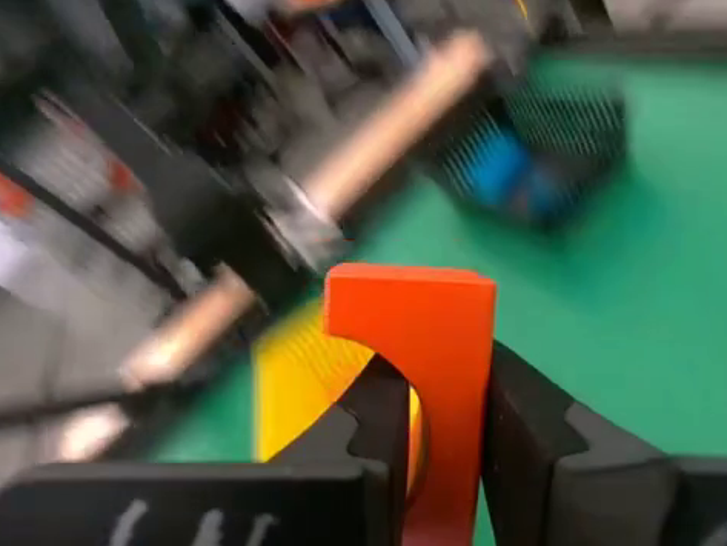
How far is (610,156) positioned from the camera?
1.113 feet

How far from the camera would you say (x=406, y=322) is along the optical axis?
82 mm

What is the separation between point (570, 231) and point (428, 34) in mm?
3077

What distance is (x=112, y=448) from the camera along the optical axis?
0.501 m

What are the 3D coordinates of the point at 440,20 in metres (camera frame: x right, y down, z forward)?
(0.483, -1.575, 3.059)

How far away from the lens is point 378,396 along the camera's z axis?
0.248 ft

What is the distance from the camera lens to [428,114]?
53.3 cm

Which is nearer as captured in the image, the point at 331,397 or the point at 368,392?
the point at 368,392

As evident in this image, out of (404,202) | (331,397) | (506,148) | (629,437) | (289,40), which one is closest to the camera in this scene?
(629,437)

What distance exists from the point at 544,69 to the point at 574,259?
24.4 centimetres

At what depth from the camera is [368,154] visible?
0.575 meters

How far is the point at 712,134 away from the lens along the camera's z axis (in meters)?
0.323

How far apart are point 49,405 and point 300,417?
261 mm

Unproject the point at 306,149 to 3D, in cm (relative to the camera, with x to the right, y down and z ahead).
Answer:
(-34.5, -75.3, 304.6)

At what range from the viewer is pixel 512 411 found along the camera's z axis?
0.070 m

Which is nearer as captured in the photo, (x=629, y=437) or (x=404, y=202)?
(x=629, y=437)

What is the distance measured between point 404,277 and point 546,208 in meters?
0.276

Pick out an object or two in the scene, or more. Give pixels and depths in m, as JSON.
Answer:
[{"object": "red block", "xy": [411, 349], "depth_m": 0.083}]
